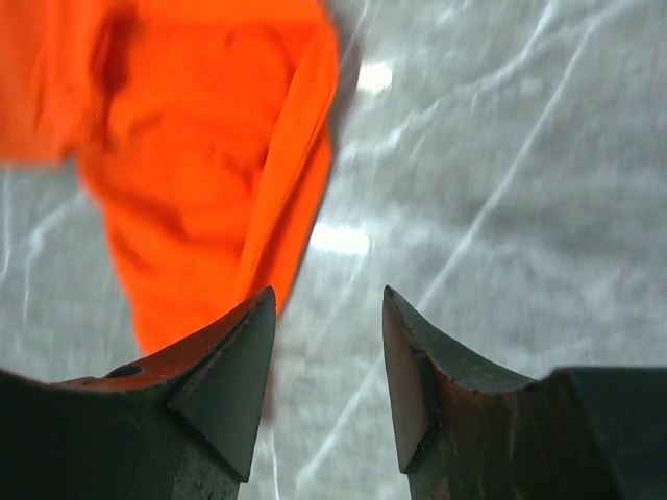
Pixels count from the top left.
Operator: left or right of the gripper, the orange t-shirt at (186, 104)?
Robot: left
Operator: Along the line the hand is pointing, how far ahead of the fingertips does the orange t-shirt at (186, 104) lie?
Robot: about 112 mm
